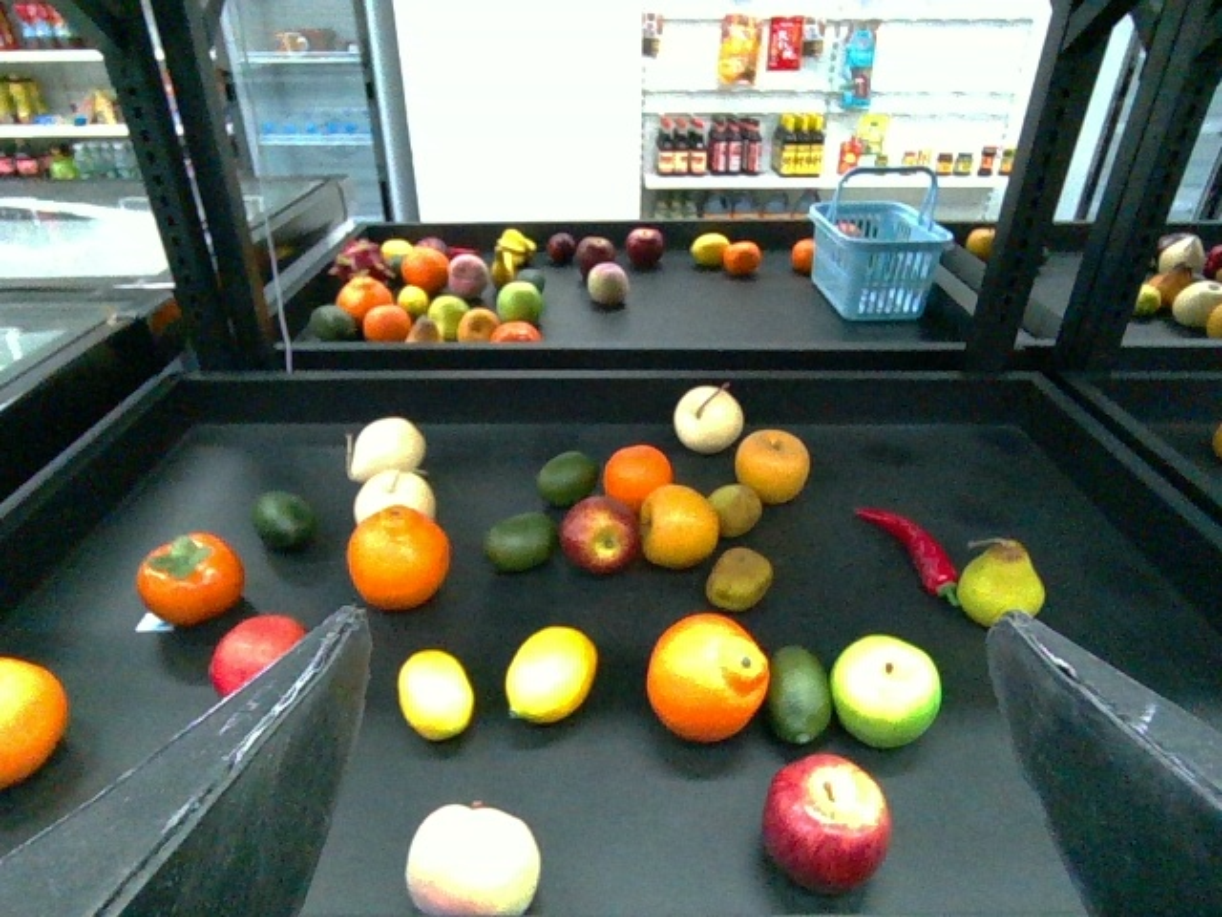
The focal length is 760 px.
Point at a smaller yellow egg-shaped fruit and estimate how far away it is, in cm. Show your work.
Position in the image: (436, 694)
Edges: (437, 650), (437, 742)
Size in the image = 742 - 650 = 92 px
True size ≈ 7.1 cm
Distance from the camera = focal length * true size / size in the image = 760 * 7.1 / 92 = 58.7 cm
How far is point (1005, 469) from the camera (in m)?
0.93
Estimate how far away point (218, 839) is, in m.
0.07
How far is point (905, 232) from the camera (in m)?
1.48
